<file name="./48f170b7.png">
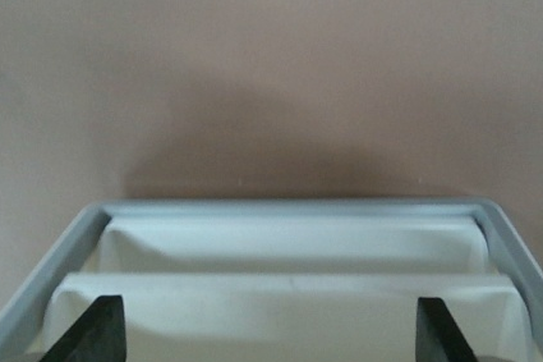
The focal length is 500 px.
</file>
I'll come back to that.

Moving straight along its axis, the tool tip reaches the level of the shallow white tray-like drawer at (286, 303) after 10.6 cm.
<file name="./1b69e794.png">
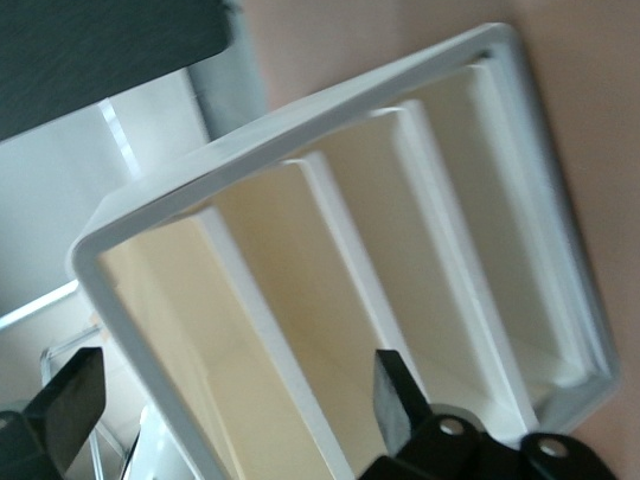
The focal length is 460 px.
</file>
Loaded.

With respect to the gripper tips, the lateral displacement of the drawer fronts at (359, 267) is 6.5 cm right.
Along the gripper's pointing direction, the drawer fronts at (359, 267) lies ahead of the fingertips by 11.3 cm.
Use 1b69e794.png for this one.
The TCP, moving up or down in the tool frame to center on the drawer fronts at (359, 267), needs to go 1.3 cm up.
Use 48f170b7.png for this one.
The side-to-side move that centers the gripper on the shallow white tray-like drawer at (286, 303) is 0.2 cm right.
